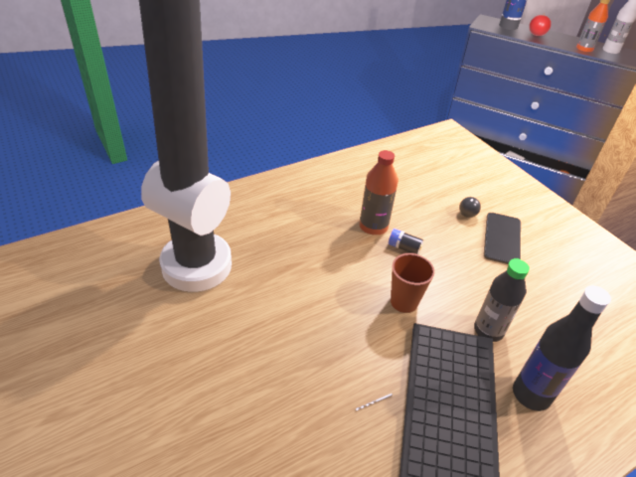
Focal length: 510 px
- estimated depth of the cup at (413, 272): 88.7 centimeters
- nearer to lens (the keyboard at (450, 406) / the bottle at (379, 195)): the keyboard
- straight-line distance the keyboard at (450, 406) to the bottle at (379, 195): 39.6 centimeters
